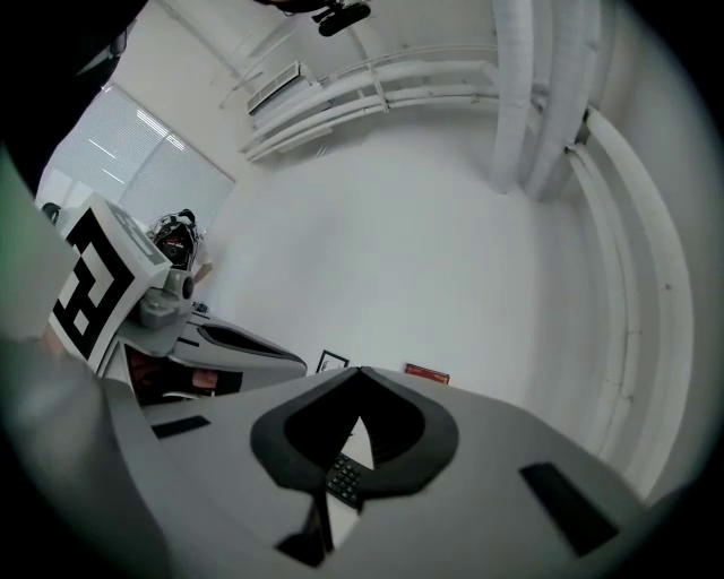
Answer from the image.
Seen from the camera, the spot at pixel (209,241) lies at a depth of 168.1 cm.
The distance between the lens and the spot at pixel (253,188) is 196.4 cm.
Between the spot at pixel (287,146) and the spot at pixel (419,145), the one closer to the camera is the spot at pixel (419,145).
The estimated distance from the spot at pixel (375,311) to the spot at pixel (209,241) is 229.6 cm.
From where the picture was taken, the spot at pixel (375,311) is about 79.3 cm away.
